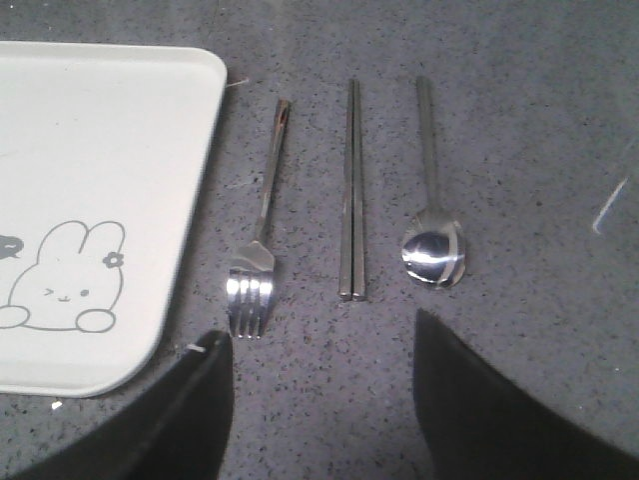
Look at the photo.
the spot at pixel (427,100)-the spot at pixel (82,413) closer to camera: The spot at pixel (82,413).
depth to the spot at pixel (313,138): 341 millimeters.
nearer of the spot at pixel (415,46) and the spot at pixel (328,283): The spot at pixel (328,283).
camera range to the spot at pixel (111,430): 74 millimeters.
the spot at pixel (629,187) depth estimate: 312 millimeters.
